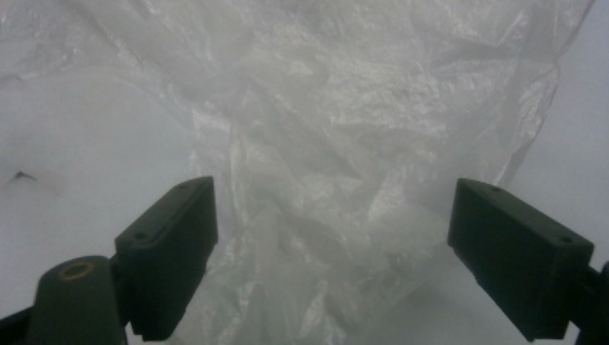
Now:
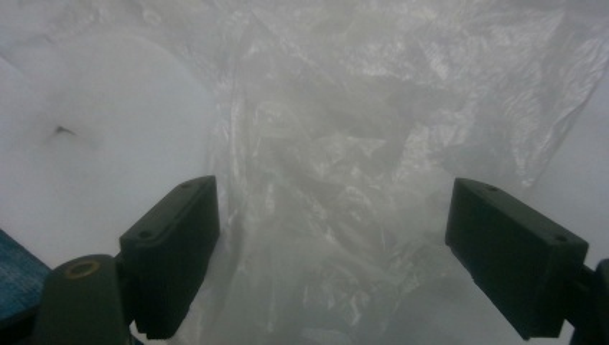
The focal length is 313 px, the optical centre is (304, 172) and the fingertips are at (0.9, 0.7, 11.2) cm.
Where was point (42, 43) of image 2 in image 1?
[11, 84]
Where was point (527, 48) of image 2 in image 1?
[490, 91]
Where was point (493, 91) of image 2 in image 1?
[460, 129]
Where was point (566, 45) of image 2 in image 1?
[522, 88]
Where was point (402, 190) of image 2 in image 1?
[378, 226]
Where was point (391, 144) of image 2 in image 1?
[367, 183]
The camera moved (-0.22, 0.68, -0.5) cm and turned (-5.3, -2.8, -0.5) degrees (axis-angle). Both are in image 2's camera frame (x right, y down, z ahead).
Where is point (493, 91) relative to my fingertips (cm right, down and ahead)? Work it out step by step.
Same point in image 1: (460, 129)
Lens distortion: too large to triangulate
Depth: about 14.1 cm
Right of the camera = (x - centre x) * depth / focal length = (493 - 304) * 14.1 / 313 = 8.5 cm
Down from the camera = (y - centre y) * depth / focal length = (91 - 172) * 14.1 / 313 = -3.6 cm
Offset = (right, down, depth) - fingertips = (8.5, -3.6, 14.1) - (0.9, 0.7, 11.2) = (7.6, -4.3, 2.9) cm
Is that point where the fingertips would close? no
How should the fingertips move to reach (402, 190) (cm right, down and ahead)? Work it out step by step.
Same point in image 1: (378, 226)
Lens distortion: small
With the camera's turn undone = (378, 226) rotated by (5.3, 2.8, 0.5) degrees = (393, 198)
Parallax in x = 393 - 402 = -9 px, too small to triangulate
Depth: about 13.0 cm
Right of the camera = (x - centre x) * depth / focal length = (402 - 304) * 13.0 / 313 = 4.1 cm
Down from the camera = (y - centre y) * depth / focal length = (190 - 172) * 13.0 / 313 = 0.7 cm
Offset = (right, down, depth) - fingertips = (4.1, 0.7, 13.0) - (0.9, 0.7, 11.2) = (3.2, 0.0, 1.8) cm
Is that point where the fingertips would close? no
